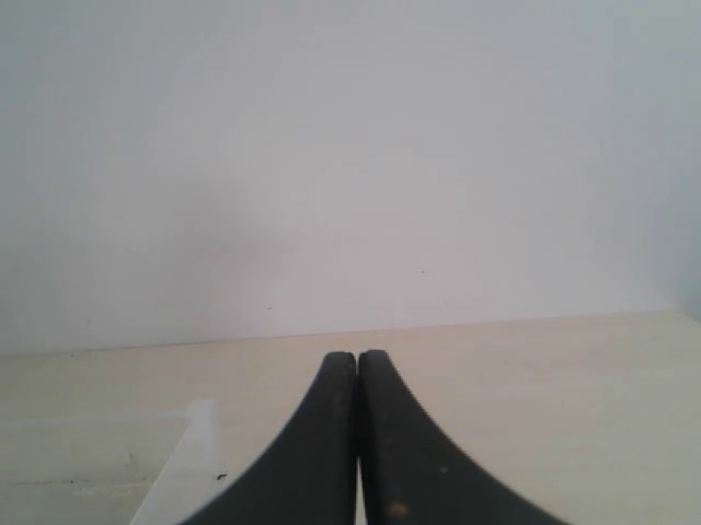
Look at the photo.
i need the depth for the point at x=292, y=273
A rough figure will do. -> Roughly 0.71 m.
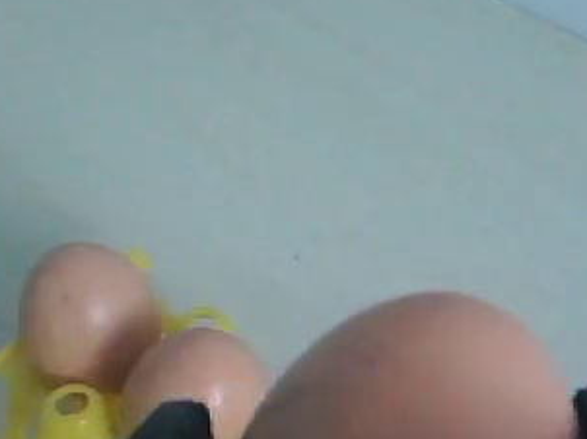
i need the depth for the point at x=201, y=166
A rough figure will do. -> Roughly 0.44 m.
